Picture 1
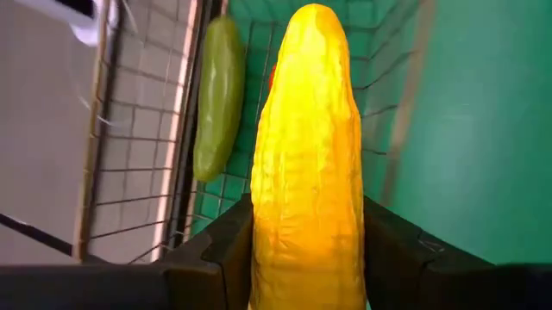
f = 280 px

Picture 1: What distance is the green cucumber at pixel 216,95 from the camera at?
0.263 metres.
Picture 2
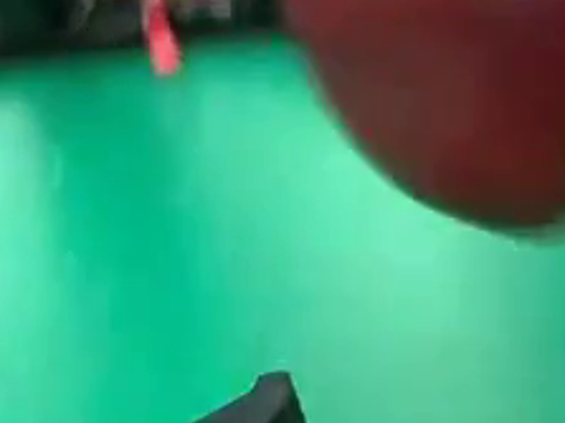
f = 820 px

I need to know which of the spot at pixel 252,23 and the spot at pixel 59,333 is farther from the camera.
The spot at pixel 252,23 is the more distant one.
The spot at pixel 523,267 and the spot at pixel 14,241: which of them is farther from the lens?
Looks like the spot at pixel 14,241.
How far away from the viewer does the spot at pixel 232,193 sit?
I'd say 0.407 metres.
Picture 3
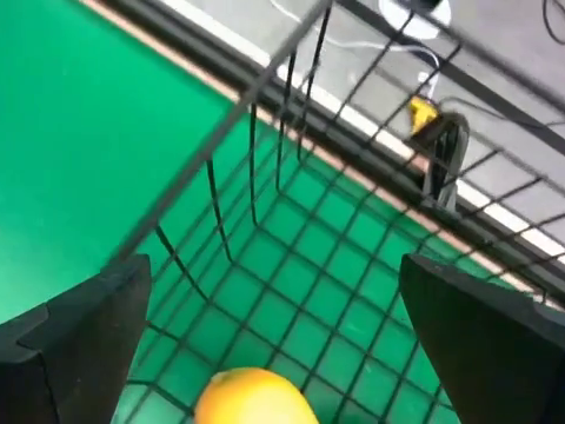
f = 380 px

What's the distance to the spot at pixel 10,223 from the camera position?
0.221 metres.
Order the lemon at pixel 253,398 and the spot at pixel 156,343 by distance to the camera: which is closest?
Going with the lemon at pixel 253,398.
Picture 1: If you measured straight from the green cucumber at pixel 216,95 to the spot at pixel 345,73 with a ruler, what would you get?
I'd say 0.193 metres.
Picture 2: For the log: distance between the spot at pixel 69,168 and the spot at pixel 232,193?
About 0.093 metres, straight-line.
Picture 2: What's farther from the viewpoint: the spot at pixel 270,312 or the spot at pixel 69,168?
The spot at pixel 69,168 is deeper.
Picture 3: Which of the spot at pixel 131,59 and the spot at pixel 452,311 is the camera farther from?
That's the spot at pixel 131,59.
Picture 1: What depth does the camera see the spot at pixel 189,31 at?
Close to 0.306 metres.
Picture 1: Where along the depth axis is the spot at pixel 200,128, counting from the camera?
About 0.272 metres from the camera.
